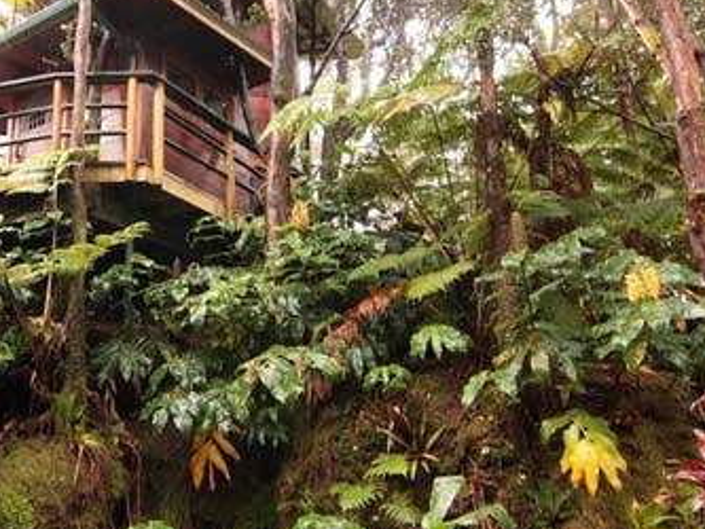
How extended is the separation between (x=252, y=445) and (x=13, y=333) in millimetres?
2090

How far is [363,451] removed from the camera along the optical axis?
213 inches

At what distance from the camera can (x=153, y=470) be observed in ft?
19.0

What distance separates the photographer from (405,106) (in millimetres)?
5431

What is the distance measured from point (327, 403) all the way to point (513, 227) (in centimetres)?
184

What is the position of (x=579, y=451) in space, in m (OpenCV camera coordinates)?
(1.19, 1.02, 4.39)

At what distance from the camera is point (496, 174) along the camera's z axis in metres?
5.59

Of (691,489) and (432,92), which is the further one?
(432,92)

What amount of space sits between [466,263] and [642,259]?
1.08 m

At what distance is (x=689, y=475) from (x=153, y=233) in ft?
22.7

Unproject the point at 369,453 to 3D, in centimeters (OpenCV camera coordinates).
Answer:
(9, 134, 538)

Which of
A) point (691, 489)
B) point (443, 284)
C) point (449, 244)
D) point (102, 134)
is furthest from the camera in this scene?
point (102, 134)

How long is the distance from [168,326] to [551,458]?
3.02 m

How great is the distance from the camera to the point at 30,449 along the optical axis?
4828 mm

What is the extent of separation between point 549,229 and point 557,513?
2.01m

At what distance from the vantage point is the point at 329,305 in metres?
6.16

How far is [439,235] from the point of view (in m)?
6.38

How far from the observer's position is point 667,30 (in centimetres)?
285

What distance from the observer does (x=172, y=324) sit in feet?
19.8

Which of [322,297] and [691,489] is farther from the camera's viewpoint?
[322,297]

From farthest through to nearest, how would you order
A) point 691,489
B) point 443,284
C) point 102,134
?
point 102,134, point 443,284, point 691,489

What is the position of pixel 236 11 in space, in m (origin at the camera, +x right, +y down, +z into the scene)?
(-2.19, -4.68, 13.69)

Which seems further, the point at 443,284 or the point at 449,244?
the point at 449,244
